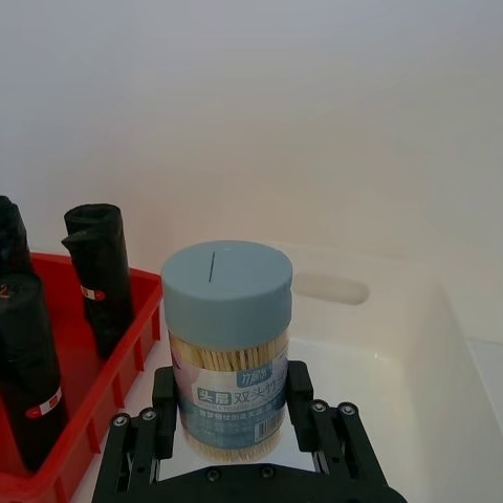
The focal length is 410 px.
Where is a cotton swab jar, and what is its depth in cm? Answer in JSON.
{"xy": [226, 288], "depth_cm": 13.0}
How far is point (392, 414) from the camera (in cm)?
38.0
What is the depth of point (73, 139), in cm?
48.9
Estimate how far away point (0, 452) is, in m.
0.334
